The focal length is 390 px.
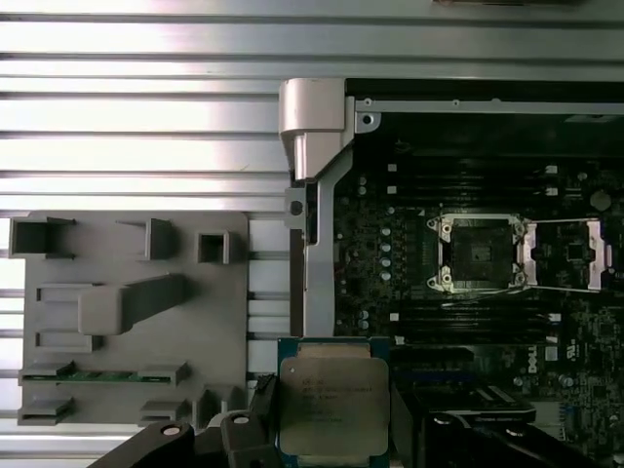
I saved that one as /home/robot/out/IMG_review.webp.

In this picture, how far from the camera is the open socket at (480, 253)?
The open socket at (480, 253) sits about 36.3 cm away.
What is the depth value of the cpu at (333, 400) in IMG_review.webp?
Estimated at 15.0 cm.
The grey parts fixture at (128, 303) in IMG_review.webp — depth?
Around 24.7 cm.
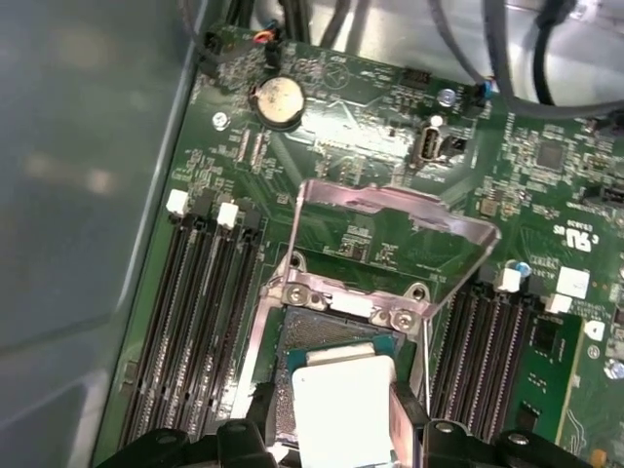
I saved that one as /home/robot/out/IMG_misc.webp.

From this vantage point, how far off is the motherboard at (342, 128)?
Maybe 17.1 cm.
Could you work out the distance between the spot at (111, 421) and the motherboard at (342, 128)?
roughly 16.0 cm
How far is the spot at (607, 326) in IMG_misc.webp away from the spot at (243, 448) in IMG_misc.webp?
It's about 16.7 cm.
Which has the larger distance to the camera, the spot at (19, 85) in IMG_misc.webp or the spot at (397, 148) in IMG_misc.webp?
The spot at (397, 148) in IMG_misc.webp, by depth.
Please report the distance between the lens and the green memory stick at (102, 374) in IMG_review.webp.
I'd say 36.6 cm.
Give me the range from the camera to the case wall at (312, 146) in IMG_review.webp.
It's 21.7 cm away.
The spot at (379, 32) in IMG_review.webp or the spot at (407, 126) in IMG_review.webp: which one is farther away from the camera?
The spot at (379, 32) in IMG_review.webp, by depth.
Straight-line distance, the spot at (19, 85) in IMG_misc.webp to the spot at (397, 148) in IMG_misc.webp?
13.4 cm or so.
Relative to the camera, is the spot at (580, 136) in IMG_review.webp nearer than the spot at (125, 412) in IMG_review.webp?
yes
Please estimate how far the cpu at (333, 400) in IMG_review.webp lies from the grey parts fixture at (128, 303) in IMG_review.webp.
Looks like 16.1 cm.
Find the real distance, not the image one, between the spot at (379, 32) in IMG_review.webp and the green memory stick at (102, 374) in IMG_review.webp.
Looks like 43.4 cm.
